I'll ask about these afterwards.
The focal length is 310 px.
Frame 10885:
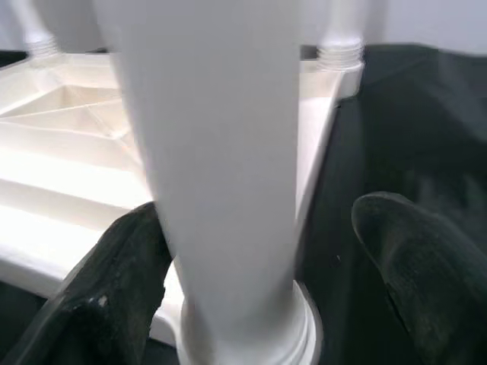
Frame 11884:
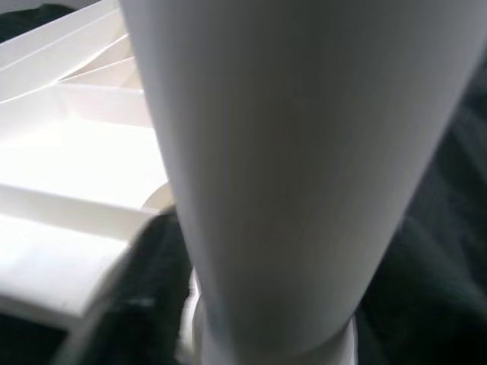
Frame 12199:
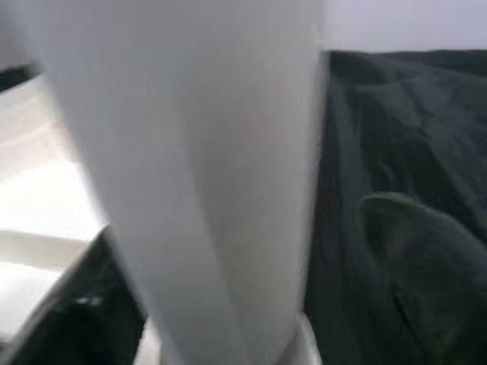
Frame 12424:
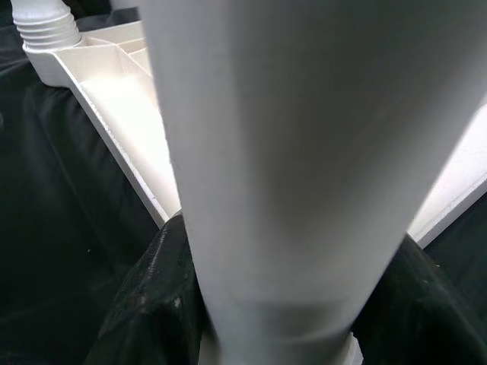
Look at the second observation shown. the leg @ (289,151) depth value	5 cm
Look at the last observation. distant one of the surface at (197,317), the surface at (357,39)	the surface at (197,317)
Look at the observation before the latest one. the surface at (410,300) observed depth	7 cm
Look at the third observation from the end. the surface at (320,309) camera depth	6 cm
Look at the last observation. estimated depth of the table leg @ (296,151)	5 cm
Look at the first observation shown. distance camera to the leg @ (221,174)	6 cm
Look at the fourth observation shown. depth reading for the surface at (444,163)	6 cm
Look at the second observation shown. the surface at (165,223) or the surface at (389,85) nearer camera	the surface at (389,85)
